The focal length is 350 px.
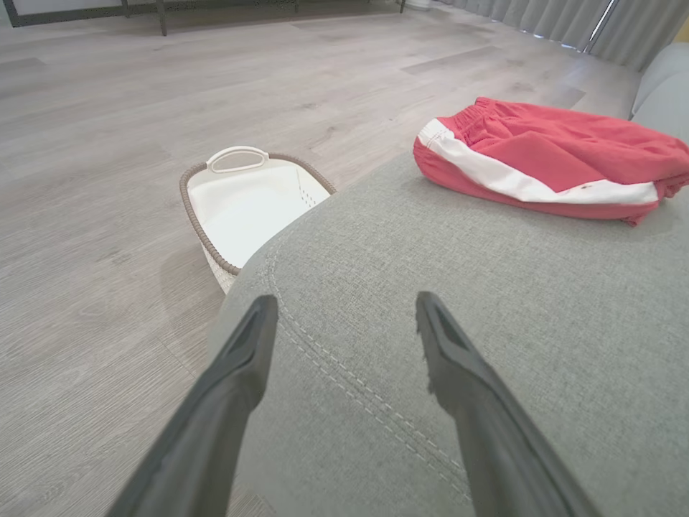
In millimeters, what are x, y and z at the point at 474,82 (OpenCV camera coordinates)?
(645, -875, 1756)

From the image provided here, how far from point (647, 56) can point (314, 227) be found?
3.795m

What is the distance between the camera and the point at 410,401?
0.168 m

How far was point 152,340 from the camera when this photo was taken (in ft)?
1.790

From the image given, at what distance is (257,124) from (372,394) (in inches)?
42.33

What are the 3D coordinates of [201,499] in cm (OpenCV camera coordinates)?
(-2.3, 3.9, 5.4)

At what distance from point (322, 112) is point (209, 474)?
1287mm

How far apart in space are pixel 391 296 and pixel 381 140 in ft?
3.360

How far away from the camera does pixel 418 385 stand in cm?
17.1

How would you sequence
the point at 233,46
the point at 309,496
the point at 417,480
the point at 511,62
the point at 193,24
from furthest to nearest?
the point at 511,62 > the point at 193,24 > the point at 233,46 > the point at 309,496 > the point at 417,480

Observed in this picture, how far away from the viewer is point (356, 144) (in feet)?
3.593

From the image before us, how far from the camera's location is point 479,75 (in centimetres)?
186.0

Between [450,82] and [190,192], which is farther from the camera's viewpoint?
[450,82]

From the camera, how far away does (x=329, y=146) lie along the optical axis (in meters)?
1.063

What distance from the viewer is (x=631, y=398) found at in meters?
0.167

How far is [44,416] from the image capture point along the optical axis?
0.445 m

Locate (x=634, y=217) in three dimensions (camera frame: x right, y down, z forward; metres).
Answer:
(0.219, -0.031, 0.258)

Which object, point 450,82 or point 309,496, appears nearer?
point 309,496

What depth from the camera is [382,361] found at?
180mm

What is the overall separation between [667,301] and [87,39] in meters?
1.962

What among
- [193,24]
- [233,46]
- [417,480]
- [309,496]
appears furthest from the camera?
[193,24]

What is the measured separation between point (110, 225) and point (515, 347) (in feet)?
2.560

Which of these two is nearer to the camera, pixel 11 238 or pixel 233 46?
pixel 11 238
